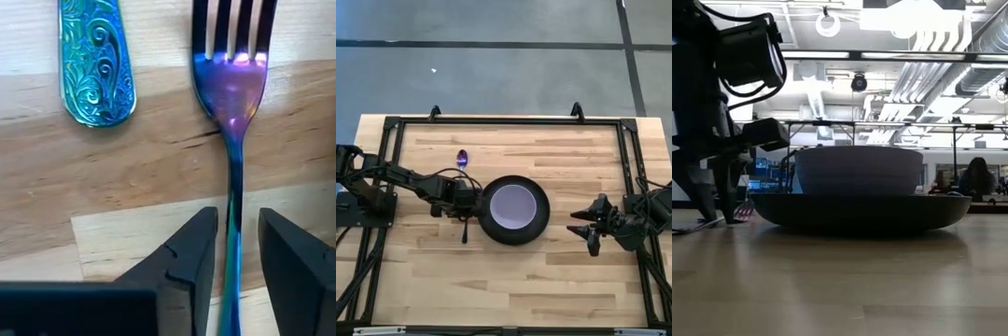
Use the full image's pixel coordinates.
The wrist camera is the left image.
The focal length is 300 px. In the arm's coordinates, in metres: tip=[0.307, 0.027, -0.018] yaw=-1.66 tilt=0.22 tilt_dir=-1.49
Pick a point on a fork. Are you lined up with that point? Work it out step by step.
Fork: pixel (233, 84)
Going straight down, the gripper lands at: (240, 223)
Offset right in the image ≈ -0.003 m
Offset up in the image ≈ 0.049 m
Image right, in the arm's axes = (cos(yaw), sin(yaw)) = (cos(-1.66), sin(-1.66)) = (-0.089, -0.996)
Image up, in the arm's axes = (-sin(yaw), cos(yaw)) = (0.996, -0.089)
Move = offset right × image right + offset up × image up = -0.003 × (-0.089, -0.996) + 0.049 × (0.996, -0.089) = (0.049, -0.001) m
New position = tip + move = (0.307, 0.027) + (0.049, -0.001) = (0.356, 0.026) m
Length of the move = √(0.049² + (-0.001)²) = 0.049 m
Lined up (within 0.02 m)? 0.049 ≥ 0.02, so no
